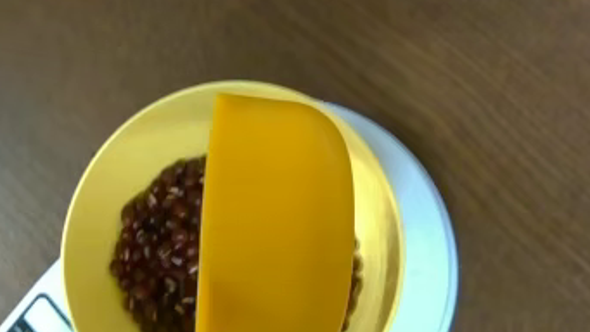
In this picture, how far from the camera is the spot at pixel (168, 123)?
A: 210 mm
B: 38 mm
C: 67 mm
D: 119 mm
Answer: A
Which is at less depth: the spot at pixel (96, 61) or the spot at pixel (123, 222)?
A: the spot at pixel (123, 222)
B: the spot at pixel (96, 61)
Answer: A
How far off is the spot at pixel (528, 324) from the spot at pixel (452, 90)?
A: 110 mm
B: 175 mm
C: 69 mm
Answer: A
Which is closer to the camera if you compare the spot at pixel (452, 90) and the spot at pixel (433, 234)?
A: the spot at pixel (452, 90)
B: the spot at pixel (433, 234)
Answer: B
